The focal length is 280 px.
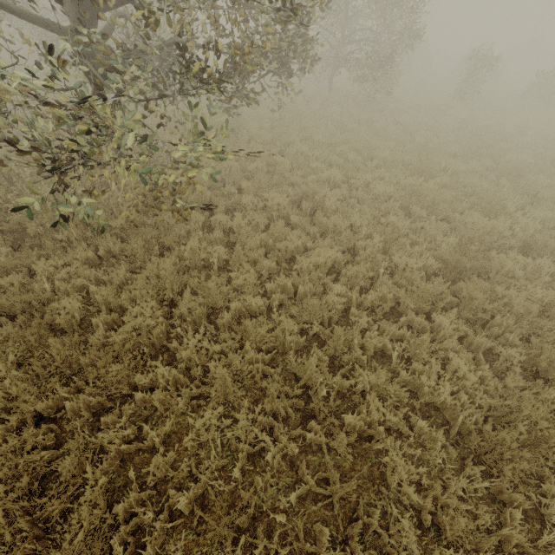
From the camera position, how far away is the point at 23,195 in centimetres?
669

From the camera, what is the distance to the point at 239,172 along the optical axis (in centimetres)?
828

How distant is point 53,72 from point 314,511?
625 centimetres

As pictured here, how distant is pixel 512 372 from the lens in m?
4.21

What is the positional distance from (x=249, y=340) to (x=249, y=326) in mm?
307

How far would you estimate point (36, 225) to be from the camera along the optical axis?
5.56 meters

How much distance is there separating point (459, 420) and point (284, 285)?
3.18 m

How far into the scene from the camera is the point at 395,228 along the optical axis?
255 inches

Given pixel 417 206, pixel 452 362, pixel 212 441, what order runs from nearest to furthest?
pixel 212 441, pixel 452 362, pixel 417 206

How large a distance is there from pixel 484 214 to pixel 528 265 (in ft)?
8.03

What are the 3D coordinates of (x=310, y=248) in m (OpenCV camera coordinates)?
(0.72, -0.64, 6.13)

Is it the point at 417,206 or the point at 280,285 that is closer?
the point at 280,285

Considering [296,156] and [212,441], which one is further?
[296,156]

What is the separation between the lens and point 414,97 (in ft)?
58.4

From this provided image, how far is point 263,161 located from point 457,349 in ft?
23.5

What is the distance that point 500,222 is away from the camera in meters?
6.37

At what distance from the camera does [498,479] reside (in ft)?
9.20

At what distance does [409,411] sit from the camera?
3.81 meters

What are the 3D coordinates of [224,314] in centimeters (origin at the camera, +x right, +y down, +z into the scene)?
(-92, 64, 478)

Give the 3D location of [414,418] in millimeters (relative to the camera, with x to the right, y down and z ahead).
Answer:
(1826, 1884, 3711)

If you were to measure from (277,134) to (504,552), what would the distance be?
11.6m

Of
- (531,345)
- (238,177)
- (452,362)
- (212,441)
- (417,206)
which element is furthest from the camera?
(238,177)

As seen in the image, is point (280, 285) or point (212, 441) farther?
point (280, 285)
